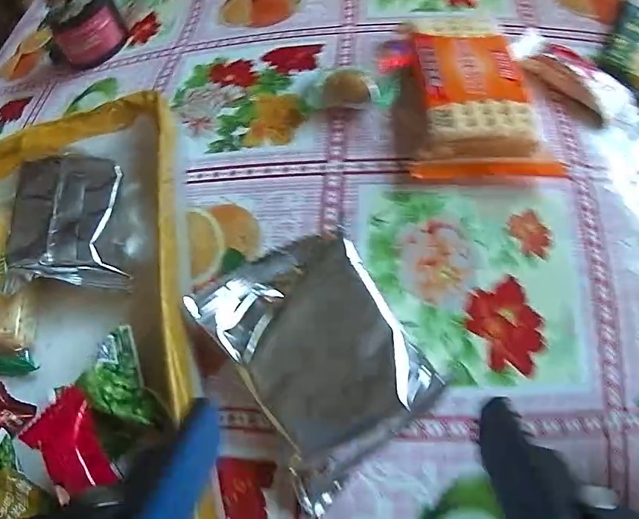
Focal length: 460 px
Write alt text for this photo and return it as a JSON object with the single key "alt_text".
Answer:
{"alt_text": "A gripper over a floral tablecloth with a silver foil packet, wrapped snacks and a yellow-rimmed box of sweets"}
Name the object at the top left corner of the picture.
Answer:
A dark jar with a pink label
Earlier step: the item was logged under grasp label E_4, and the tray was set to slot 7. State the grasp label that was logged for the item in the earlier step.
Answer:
E_4
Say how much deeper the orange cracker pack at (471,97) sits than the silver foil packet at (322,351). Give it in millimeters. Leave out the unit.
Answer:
42
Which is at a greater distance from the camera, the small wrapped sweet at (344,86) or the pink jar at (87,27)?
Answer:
pink jar
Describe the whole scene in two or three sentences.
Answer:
A table is covered with a tablecloth printed with flowers and fruit. A box with a yellow rim on the left holds wrapped sweets and a foil packet, while more packaged snacks lie on the cloth. The dark tips of a gripper show at the bottom edge.
